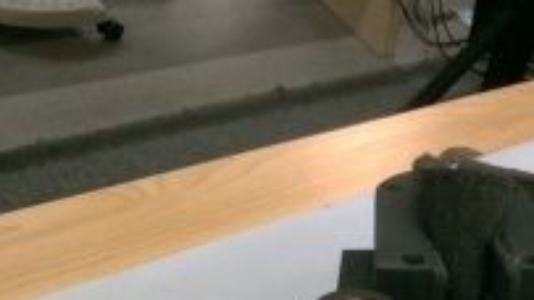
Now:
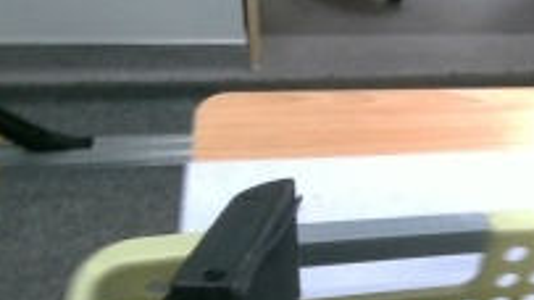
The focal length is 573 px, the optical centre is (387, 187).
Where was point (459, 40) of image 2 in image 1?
[191, 70]
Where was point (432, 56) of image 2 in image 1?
[162, 93]
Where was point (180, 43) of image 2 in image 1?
out of view
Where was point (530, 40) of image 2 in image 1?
[267, 57]
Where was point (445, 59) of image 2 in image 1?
[177, 94]
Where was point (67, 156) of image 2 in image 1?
out of view
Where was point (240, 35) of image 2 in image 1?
out of view
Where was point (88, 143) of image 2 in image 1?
out of view
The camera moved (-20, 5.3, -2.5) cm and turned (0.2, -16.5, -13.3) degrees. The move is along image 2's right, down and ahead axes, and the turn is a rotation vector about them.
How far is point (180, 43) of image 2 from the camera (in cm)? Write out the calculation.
Match in image 1: out of view, so can't triangulate
Depth ~ 136.3 cm
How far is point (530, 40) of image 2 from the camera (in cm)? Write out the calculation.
Match in image 1: (267, 57)
Lens distortion: small
Without the rotation = (267, 57) rotated by (-0.2, 16.5, 13.3) degrees = (465, 56)
Disparity in x = 465 - 530 = -65 px
Pixels from centre = 465 - 387 = 78 px
Depth = (focal length * move right - pixels from centre * move ahead) / disparity = (573 * (-20) - 78 * (-2.5)) / (-65) = (-11460 - (-195)) / (-65) = -11265 / (-65) = 173.3 cm
